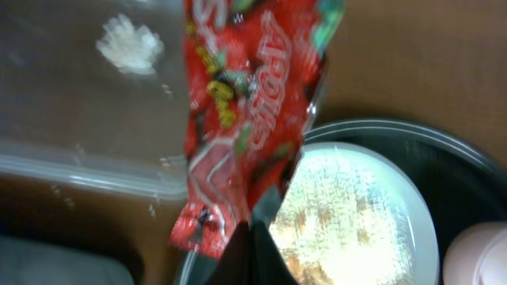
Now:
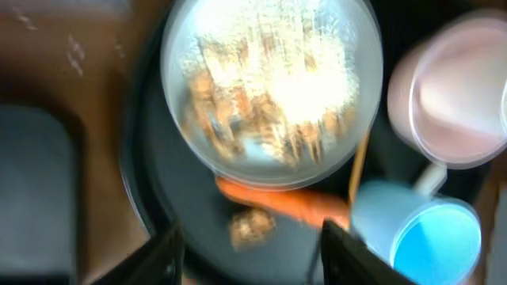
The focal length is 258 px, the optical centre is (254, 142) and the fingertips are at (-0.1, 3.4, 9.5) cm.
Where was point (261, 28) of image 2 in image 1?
[319, 201]
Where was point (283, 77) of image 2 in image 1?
[335, 247]
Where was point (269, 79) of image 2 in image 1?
[323, 249]
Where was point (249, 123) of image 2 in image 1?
out of view
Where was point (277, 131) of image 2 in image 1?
out of view
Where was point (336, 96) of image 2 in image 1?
[387, 269]
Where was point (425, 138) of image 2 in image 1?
out of view
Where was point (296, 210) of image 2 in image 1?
out of view
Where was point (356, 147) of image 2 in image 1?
out of view
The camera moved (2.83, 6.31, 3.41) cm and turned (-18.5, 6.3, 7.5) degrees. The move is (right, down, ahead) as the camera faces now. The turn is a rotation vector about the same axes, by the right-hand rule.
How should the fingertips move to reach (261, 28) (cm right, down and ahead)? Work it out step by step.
In image 1: (319, 201)
Lens distortion: small
With the camera's turn undone = (319, 201) rotated by (18.5, -6.3, -7.5) degrees = (290, 110)
Parallax in y = 110 - 28 = 82 px
Pixels from centre = 110 - 142 = -32 px
Depth = (focal length * move down - pixels from centre * move ahead) / parallax = (258 * 6.31 - (-32) * 3.41) / 82 = (1627.98 - (-109.12)) / 82 = 1737.1 / 82 = 21.2 cm
Right of the camera = (x - centre x) * depth / focal length = (261 - 254) * 21.2 / 258 = 0.6 cm
Down from the camera = (y - centre y) * depth / focal length = (28 - 142) * 21.2 / 258 = -9.4 cm
From the fingertips = (right, down, depth) - fingertips = (0.6, -9.4, 21.2) - (-0.1, 3.4, 9.5) = (0.7, -12.8, 11.7) cm
If I closed now, would that point be between the fingertips? no
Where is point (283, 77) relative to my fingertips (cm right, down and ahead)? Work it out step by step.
In image 1: (335, 247)
Lens distortion: small
With the camera's turn undone = (335, 247) rotated by (18.5, -6.3, -7.5) degrees = (307, 149)
Parallax in y = 149 - 77 = 72 px
Pixels from centre = 149 - 142 = 7 px
Depth = (focal length * move down - pixels from centre * move ahead) / parallax = (258 * 6.31 - 7 * 3.41) / 72 = (1627.98 - 23.87) / 72 = 1604.11 / 72 = 22.3 cm
Right of the camera = (x - centre x) * depth / focal length = (283 - 254) * 22.3 / 258 = 2.5 cm
Down from the camera = (y - centre y) * depth / focal length = (77 - 142) * 22.3 / 258 = -5.6 cm
From the fingertips = (right, down, depth) - fingertips = (2.5, -5.6, 22.3) - (-0.1, 3.4, 9.5) = (2.6, -9.0, 12.8) cm
If I closed now, would that point be between the fingertips? no
